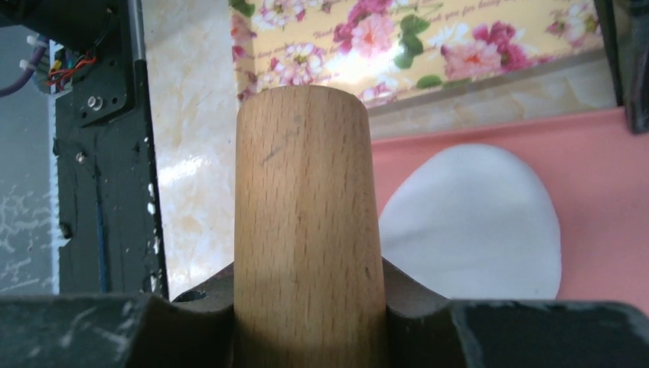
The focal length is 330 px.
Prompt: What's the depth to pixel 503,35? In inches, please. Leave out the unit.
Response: 7.8

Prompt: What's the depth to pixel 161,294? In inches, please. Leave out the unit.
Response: 10.6

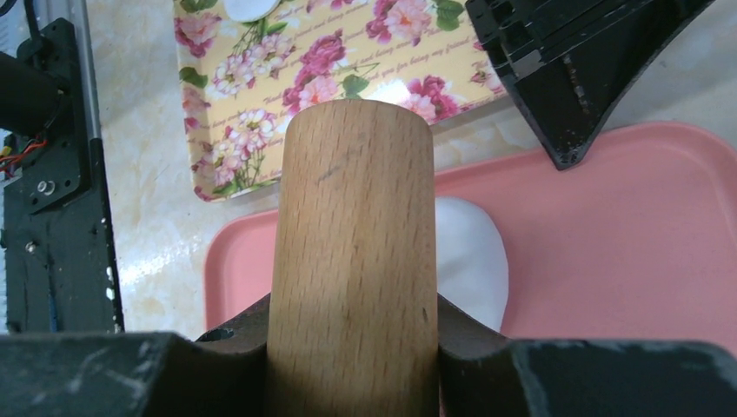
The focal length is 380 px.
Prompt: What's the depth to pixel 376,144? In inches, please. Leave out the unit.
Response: 3.2

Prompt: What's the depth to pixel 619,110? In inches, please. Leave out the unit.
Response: 8.1

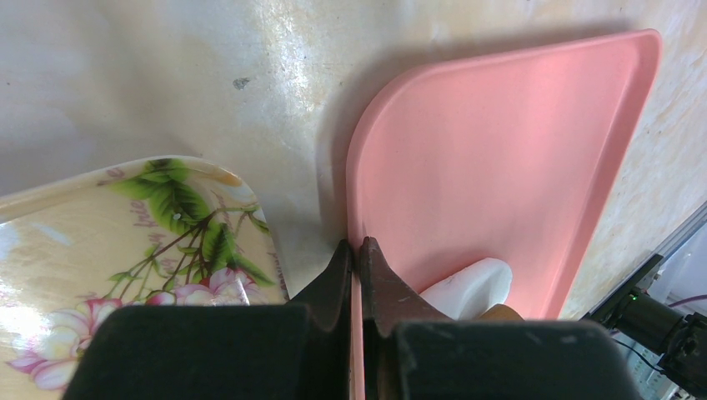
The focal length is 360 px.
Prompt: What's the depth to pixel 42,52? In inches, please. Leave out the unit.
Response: 3.0

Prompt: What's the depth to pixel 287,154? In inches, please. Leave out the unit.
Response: 4.7

